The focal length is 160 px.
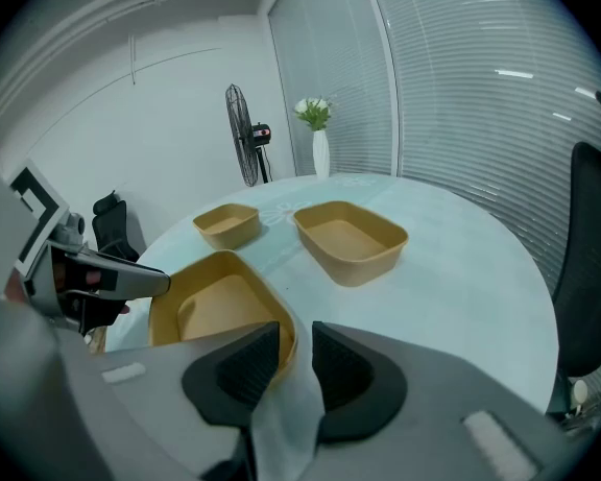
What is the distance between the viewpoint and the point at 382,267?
0.174 meters

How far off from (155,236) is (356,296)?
81.11 inches

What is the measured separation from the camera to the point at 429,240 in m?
0.235

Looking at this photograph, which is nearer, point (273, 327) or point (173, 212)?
point (273, 327)

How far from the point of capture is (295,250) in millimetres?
256

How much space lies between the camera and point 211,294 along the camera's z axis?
0.171 m

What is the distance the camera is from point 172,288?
156mm

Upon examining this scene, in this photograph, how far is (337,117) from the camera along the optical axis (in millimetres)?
832

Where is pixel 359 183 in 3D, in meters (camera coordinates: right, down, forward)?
(0.230, -0.224, 0.580)

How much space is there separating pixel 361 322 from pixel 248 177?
1.151 meters

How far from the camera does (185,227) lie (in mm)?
424

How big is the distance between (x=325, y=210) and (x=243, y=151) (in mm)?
969

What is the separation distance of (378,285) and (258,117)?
5.583 feet

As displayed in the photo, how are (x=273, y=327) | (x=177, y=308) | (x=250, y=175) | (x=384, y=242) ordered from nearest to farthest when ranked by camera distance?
(x=273, y=327), (x=177, y=308), (x=384, y=242), (x=250, y=175)

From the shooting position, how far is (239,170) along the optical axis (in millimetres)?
1521

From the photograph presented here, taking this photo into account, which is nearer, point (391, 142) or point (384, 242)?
point (384, 242)

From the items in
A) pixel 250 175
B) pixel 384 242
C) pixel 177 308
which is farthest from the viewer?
pixel 250 175

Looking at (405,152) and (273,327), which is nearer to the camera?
(273,327)

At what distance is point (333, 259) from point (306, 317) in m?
0.068

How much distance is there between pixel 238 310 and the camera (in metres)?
0.153

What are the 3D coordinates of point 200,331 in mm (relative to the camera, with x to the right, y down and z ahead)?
(-109, 100, 141)

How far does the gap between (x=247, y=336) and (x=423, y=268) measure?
22.7 cm

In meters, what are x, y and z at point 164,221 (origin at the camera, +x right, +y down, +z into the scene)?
(-1.459, -0.209, 1.370)
